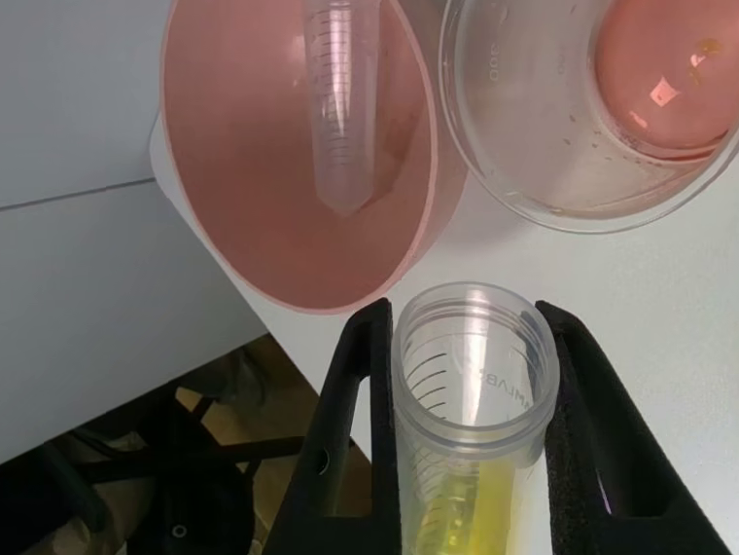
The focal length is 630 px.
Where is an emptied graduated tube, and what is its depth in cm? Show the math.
Pixel: (341, 102)
Edge pixels: (312, 108), (375, 108)
Size in the image = 375 - 312 = 63 px
Physical size ~ 2.8 cm
Distance from the camera = focal length * physical size / size in the image = 630 * 2.8 / 63 = 28.0 cm
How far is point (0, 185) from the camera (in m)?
0.354
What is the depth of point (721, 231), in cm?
24.2
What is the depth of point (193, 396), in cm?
169.0
